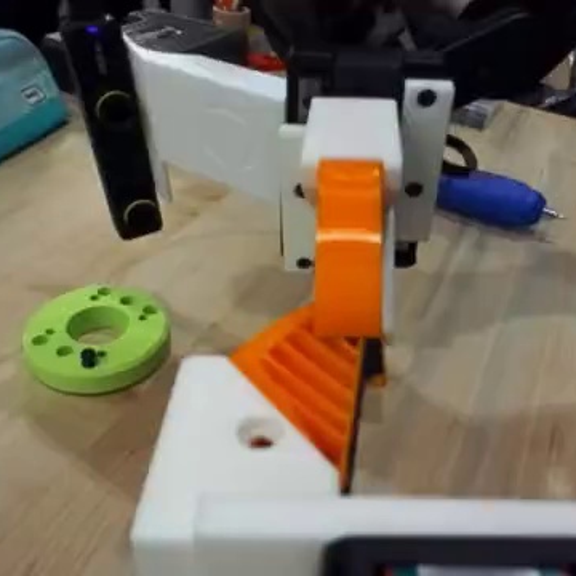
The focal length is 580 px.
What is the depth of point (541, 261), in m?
0.540
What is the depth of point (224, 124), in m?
0.268
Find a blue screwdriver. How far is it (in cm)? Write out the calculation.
Pixel: (485, 197)
Edges: (494, 227), (506, 178)
Size in pixels = sqrt((506 - 494)^2 + (227 - 178)^2) = 50 px
True size: about 4.7 cm
Distance from the camera = focal length * true size / size in pixels = 580 * 4.7 / 50 = 54.5 cm
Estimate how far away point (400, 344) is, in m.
0.428
